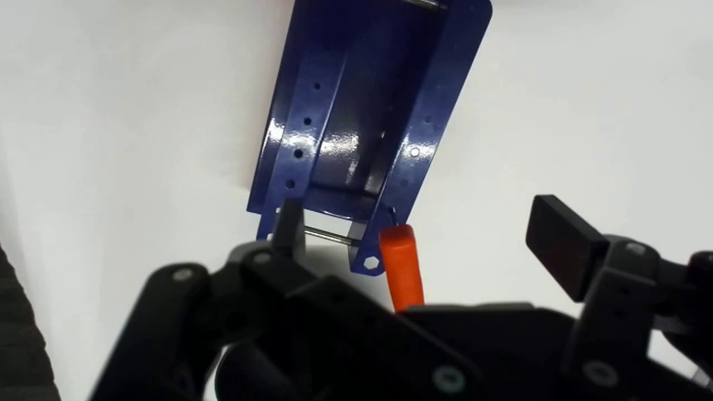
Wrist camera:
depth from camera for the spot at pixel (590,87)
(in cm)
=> That's 33.7 cm.
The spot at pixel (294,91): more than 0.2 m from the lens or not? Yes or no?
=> yes
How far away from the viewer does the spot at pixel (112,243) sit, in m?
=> Its depth is about 0.356 m.
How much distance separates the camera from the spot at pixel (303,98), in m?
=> The spot at pixel (303,98) sits about 0.251 m away.
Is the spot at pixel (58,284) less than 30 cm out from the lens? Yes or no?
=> no
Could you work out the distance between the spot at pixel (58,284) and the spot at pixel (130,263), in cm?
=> That's roughly 6.9 cm.
